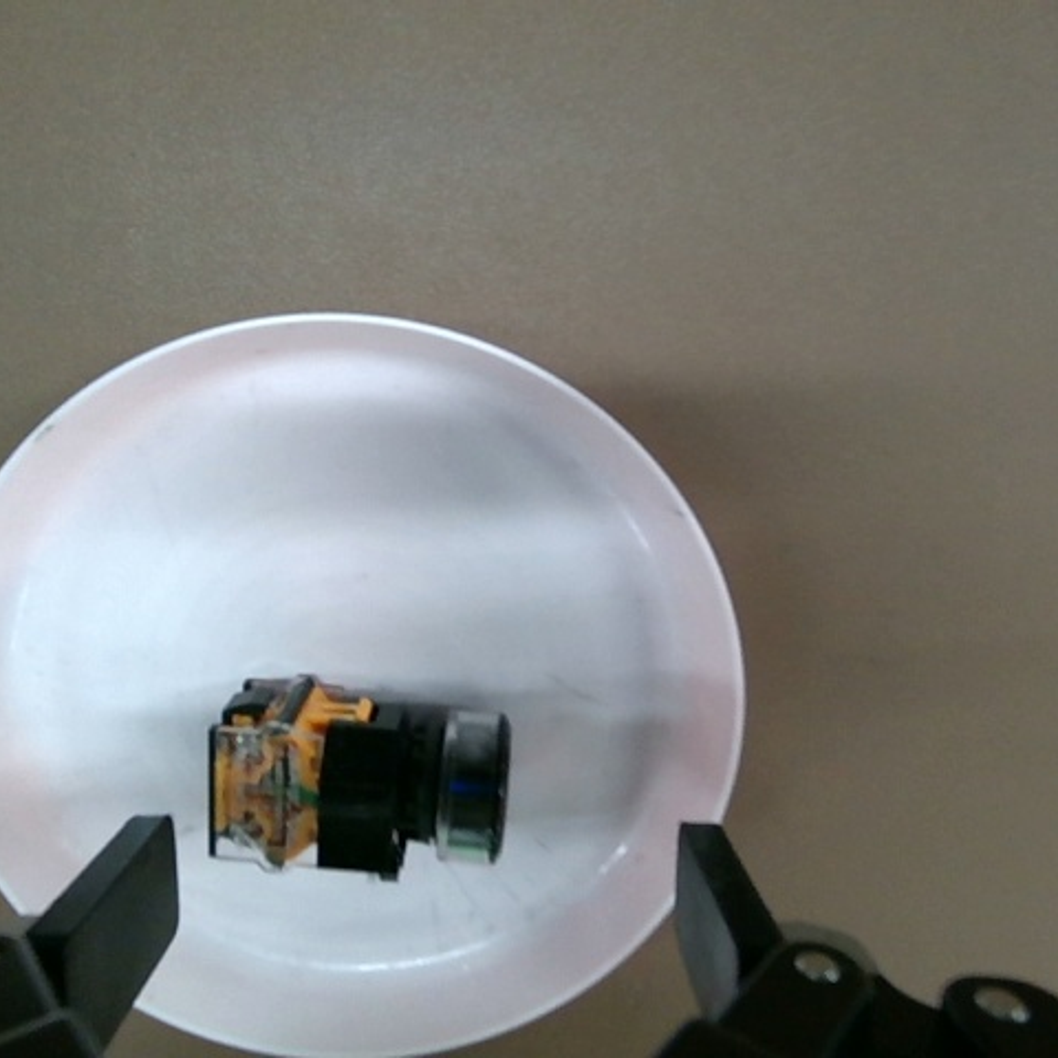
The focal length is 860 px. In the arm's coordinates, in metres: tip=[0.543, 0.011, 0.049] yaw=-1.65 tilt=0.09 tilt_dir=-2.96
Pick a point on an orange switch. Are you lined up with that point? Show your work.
Orange switch: pixel (349, 776)
Spot straight below the gripper: (437, 779)
Error right in the image ~ -0.019 m
Error up in the image ~ 0.002 m
Image right, in the arm's axes = (cos(yaw), sin(yaw)) = (cos(-1.65), sin(-1.65)) = (-0.079, -0.997)
Image up, in the arm's axes = (-sin(yaw), cos(yaw)) = (0.997, -0.079)
Move = error right * image right + error up * image up = -0.019 * (-0.079, -0.997) + 0.002 * (0.997, -0.079) = (0.003, 0.019) m
New position = tip + move = (0.543, 0.011) + (0.003, 0.019) = (0.546, 0.030) m
Length of the move = sqrt(0.003**2 + 0.019**2) = 0.019 m
Lined up (within 0.02 m)? 0.019 < 0.02, so yes
